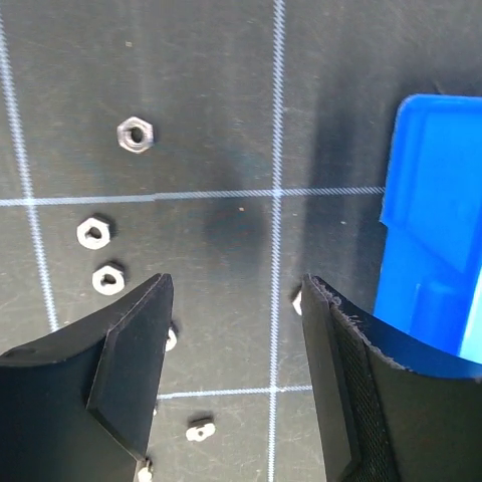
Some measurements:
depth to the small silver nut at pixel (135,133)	163 mm.
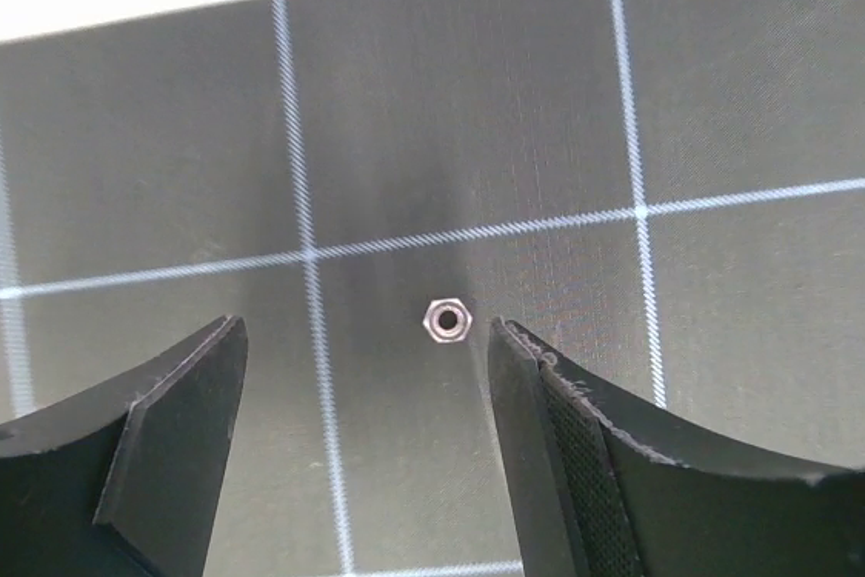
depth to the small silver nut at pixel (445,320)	190 mm.
